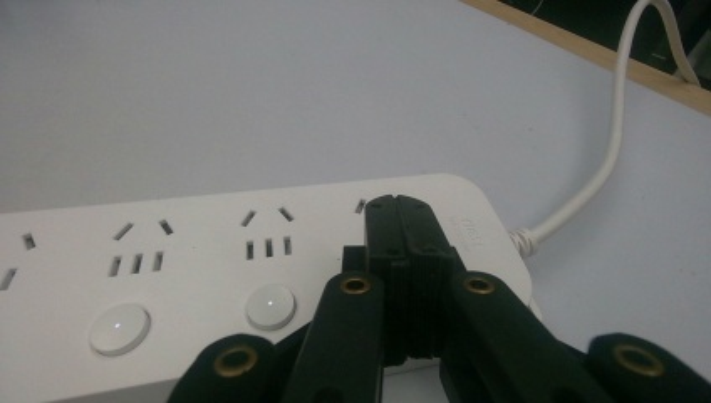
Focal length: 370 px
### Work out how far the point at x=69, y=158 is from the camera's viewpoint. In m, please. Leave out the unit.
0.190

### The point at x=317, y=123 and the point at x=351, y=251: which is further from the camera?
point at x=317, y=123

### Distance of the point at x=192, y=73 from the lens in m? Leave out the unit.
0.256

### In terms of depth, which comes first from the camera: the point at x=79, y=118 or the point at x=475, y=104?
point at x=79, y=118

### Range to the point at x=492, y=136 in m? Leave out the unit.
0.231

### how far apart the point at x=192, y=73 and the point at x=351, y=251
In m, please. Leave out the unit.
0.225

